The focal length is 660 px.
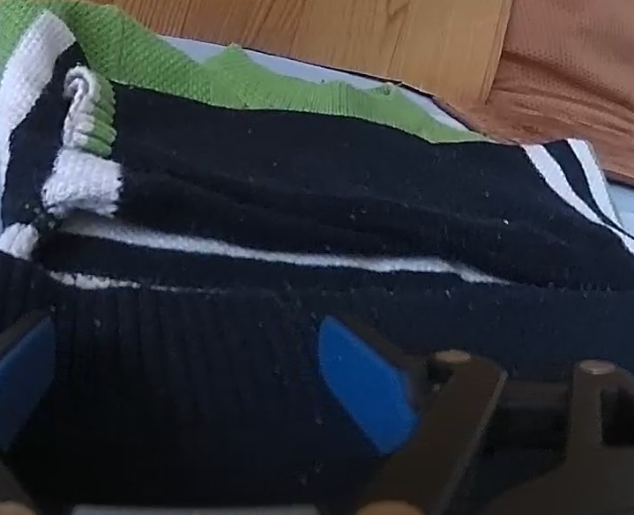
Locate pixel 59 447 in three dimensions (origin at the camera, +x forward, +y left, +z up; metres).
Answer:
(0.132, 0.053, -0.042)

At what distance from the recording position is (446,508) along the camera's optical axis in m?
0.07

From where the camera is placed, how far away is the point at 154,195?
217 millimetres

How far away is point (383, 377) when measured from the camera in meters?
0.11

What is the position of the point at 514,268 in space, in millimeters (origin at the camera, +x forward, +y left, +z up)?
(294, -90, -7)

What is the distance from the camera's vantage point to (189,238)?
230mm

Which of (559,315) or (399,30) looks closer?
(559,315)

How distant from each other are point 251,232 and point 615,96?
0.60m

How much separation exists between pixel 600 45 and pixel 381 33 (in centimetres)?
27.4

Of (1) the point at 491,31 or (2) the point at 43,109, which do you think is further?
(1) the point at 491,31

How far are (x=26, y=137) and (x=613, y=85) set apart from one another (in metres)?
0.65

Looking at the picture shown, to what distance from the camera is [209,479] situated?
0.14 meters

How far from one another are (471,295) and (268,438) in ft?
0.35

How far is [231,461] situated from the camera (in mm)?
148

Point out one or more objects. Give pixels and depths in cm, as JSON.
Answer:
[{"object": "mat", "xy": [603, 25], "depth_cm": 62.3}, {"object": "sweater", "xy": [268, 201], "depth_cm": 24.5}]

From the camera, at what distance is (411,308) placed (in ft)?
0.71

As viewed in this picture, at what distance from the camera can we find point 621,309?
0.27 m
